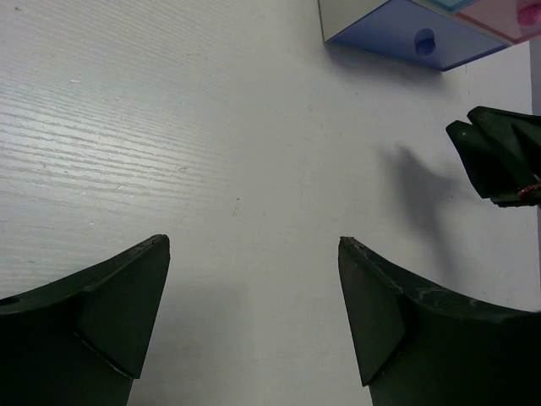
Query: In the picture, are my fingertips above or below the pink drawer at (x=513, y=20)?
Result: below
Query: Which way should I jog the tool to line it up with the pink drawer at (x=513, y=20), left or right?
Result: right
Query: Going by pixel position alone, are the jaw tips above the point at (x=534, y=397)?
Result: yes
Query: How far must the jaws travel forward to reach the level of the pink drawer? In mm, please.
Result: 246 mm
